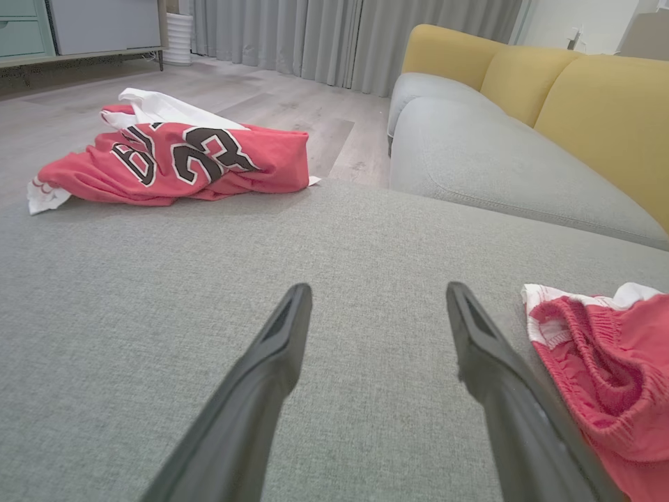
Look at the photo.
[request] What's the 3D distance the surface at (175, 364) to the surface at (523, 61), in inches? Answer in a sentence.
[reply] The straight-line distance between the surface at (175, 364) and the surface at (523, 61) is 88.2 inches.
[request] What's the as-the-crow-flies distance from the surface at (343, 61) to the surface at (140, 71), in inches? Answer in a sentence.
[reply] The vector from the surface at (343, 61) to the surface at (140, 71) has a length of 70.9 inches.
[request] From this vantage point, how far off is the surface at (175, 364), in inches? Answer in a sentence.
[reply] The camera sees the surface at (175, 364) at a depth of 7.8 inches.
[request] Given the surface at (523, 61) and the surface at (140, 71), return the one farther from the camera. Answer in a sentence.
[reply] Depth comparison of the surface at (523, 61) and the surface at (140, 71): the farther is the surface at (140, 71).
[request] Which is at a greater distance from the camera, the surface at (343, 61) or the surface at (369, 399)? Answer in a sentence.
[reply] From the camera's viewpoint, the farther of the surface at (343, 61) and the surface at (369, 399) is the surface at (343, 61).
